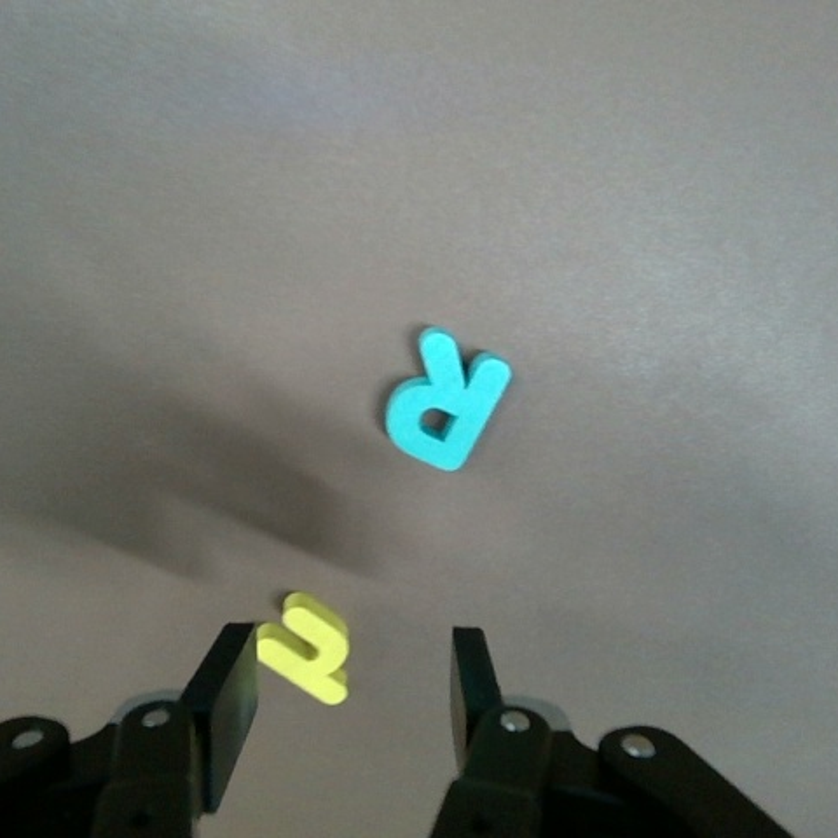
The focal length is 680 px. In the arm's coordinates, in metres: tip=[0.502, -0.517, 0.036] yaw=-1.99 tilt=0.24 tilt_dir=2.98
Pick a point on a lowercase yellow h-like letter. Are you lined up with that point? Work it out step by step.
Lowercase yellow h-like letter: at (304, 648)
Going straight down, the gripper lands at: (351, 588)
Error right in the picture: about -0.015 m
Error up in the picture: about -0.019 m
Picture right, in the arm's axes = (cos(yaw), sin(yaw)) = (cos(-1.99), sin(-1.99)) = (-0.407, -0.913)
Picture up, in the arm's axes = (-sin(yaw), cos(yaw)) = (0.913, -0.407)
Move = error right * picture right + error up * picture up = -0.015 * (-0.407, -0.913) + (-0.019) * (0.913, -0.407) = (-0.011, 0.021) m
New position = tip + move = (0.502, -0.517) + (-0.011, 0.021) = (0.491, -0.496) m
Distance to move = sqrt((-0.011)^2 + 0.021^2) = 0.024 m
Lined up (within 0.02 m)? 0.024 >= 0.02, so no
